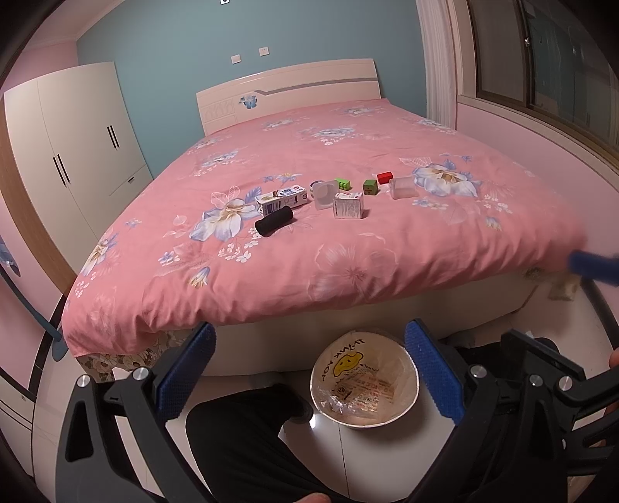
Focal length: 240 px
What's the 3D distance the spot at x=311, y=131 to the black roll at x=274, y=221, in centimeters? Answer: roughly 92.4 centimeters
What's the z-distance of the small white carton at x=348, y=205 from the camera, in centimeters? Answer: It's about 45.5 centimeters away.
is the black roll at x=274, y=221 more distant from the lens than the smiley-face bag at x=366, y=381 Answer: No
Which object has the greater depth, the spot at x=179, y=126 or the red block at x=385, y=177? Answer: I'd go with the spot at x=179, y=126.
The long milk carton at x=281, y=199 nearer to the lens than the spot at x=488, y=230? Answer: No
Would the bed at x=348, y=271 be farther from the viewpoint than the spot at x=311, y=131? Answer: No
